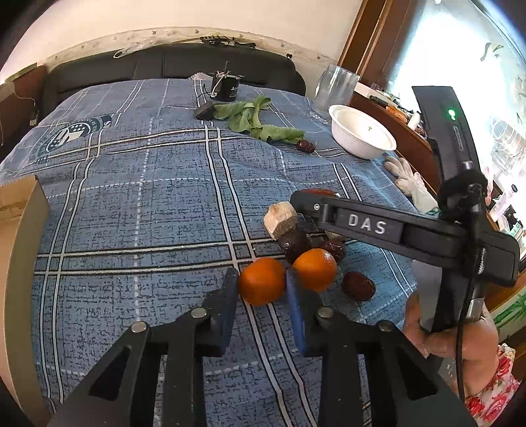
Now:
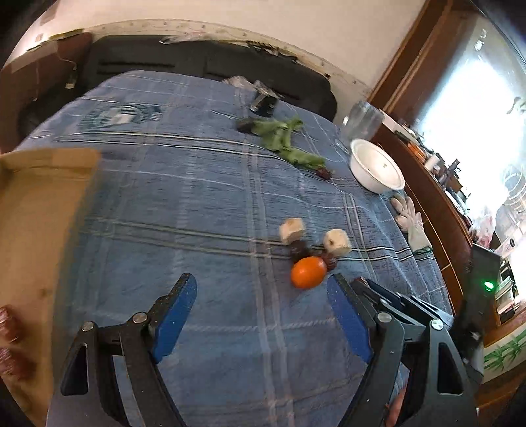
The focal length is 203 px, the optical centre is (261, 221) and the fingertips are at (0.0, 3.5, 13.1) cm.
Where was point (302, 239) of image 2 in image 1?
[295, 228]
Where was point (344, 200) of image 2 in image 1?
[335, 171]
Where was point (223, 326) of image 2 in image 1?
[211, 368]
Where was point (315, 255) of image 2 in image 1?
[316, 245]
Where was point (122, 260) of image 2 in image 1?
[74, 302]
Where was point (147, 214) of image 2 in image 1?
[97, 237]
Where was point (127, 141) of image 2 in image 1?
[75, 159]
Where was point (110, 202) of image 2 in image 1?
[57, 232]
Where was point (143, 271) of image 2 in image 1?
[99, 311]
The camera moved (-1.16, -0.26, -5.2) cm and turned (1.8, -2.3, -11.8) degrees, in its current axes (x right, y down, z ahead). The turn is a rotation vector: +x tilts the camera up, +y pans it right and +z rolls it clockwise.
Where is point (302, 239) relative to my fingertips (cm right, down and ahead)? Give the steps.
Match in image 1: (295, 228)
Lens distortion: small
With the camera's turn undone = (295, 228) rotated by (-1.8, 2.3, 11.8) degrees = (301, 242)
Disparity in y = 242 - 239 = 3 px, too small to triangulate
Depth by eye ≈ 20.5 cm
Right of the camera = (x - centre x) · depth / focal length = (302 - 261) · 20.5 / 203 = 4.1 cm
Down from the camera = (y - centre y) · depth / focal length = (239 - 221) · 20.5 / 203 = 1.8 cm
From the fingertips = (right, down, depth) - fingertips = (4.1, 1.8, 20.5) - (0.0, 3.5, 13.1) = (4.1, -1.7, 7.4) cm
Between the fingers? no
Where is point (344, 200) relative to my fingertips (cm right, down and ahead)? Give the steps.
Match in image 1: (335, 171)
Lens distortion: small
With the camera's turn undone = (335, 171) rotated by (-1.8, 2.3, 11.8) degrees = (352, 194)
Disparity in x = 352 - 344 = 8 px, too small to triangulate
Depth by eye ≈ 29.3 cm
Right of the camera ≈ 12.6 cm
Down from the camera ≈ -3.2 cm
From the fingertips = (right, down, depth) - fingertips = (12.6, -3.2, 29.3) - (0.0, 3.5, 13.1) = (12.6, -6.7, 16.2) cm
Between the fingers? no
